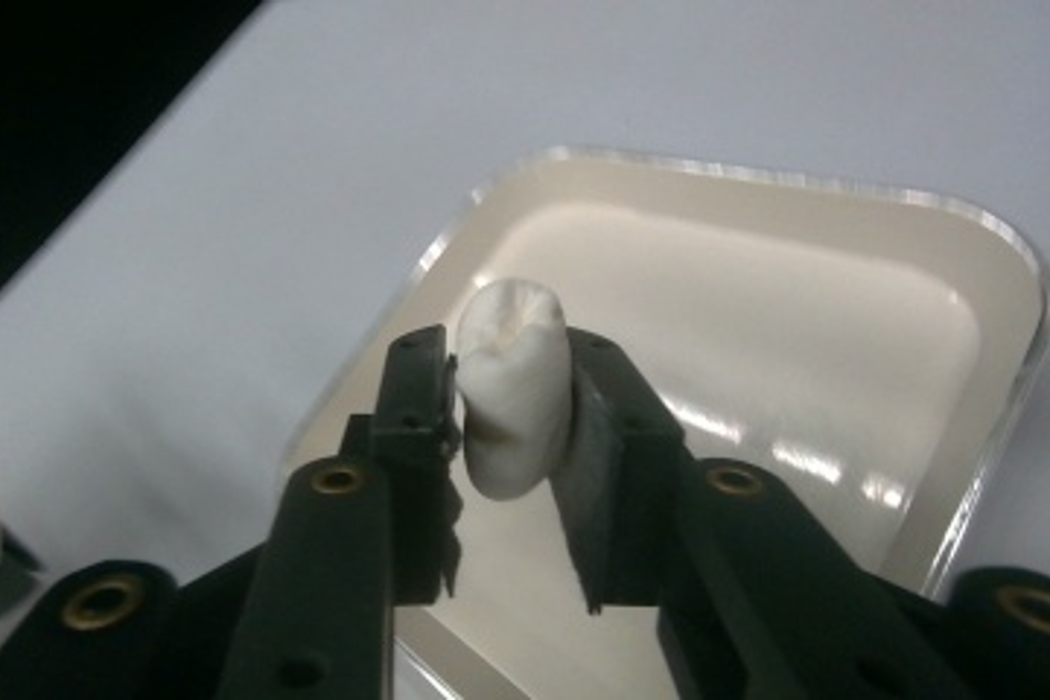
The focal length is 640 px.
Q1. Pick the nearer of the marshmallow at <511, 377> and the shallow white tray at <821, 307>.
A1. The marshmallow

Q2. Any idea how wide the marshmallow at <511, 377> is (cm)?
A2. 1.6 cm

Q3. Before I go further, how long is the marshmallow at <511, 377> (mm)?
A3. 32 mm

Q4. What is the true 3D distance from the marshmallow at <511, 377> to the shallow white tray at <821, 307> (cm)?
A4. 11.4 cm

